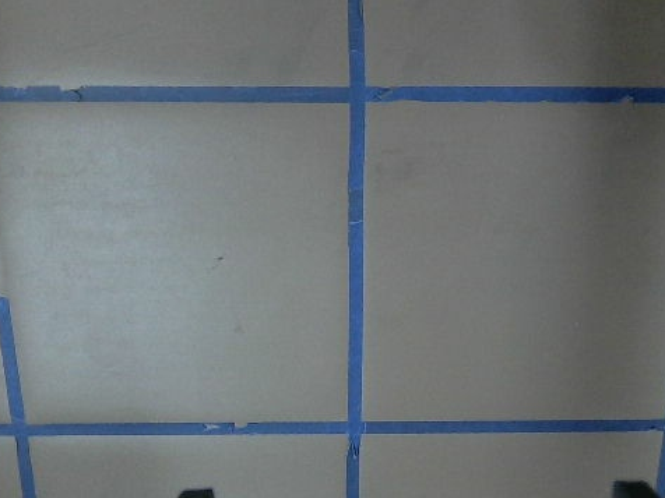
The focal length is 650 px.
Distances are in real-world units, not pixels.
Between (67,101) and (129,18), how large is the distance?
6.6cm

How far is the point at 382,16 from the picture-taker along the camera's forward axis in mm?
409

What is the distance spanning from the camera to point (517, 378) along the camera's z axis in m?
0.47

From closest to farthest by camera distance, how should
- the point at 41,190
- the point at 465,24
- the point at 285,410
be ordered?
1. the point at 465,24
2. the point at 41,190
3. the point at 285,410

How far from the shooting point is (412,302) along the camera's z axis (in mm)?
453

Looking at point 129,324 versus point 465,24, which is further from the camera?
point 129,324

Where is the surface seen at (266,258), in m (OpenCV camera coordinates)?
(-0.045, 0.007, 0.448)

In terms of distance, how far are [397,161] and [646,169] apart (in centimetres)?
16.7

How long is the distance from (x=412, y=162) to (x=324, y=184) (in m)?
0.06

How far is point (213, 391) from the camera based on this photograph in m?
0.47

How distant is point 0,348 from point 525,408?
37.9 cm

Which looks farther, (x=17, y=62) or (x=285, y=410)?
(x=285, y=410)

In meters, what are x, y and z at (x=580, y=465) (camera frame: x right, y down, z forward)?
(0.188, 0.164, 0.481)

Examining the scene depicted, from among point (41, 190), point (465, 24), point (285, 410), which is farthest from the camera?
point (285, 410)

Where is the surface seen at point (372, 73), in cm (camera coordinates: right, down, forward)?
(2.6, -11.2, 41.7)

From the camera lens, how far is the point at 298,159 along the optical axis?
431mm

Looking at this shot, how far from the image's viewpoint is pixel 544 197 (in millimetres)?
434

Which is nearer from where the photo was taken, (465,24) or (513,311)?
(465,24)

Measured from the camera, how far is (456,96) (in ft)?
1.38

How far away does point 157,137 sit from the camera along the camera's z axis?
43.0 centimetres

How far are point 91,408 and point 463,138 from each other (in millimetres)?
325

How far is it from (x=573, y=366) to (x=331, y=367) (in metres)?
0.17

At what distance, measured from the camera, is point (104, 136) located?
1.411ft
